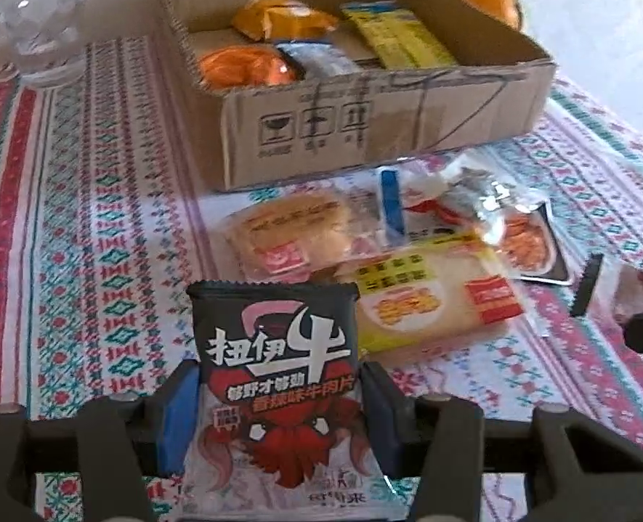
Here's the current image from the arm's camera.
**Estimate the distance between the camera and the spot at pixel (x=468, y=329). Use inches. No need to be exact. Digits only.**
9

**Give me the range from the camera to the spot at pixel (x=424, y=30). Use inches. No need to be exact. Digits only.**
18

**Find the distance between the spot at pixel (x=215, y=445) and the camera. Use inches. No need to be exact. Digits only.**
5

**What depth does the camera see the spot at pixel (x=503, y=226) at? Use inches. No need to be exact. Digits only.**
11

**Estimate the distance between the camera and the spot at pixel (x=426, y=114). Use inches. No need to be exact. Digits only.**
13

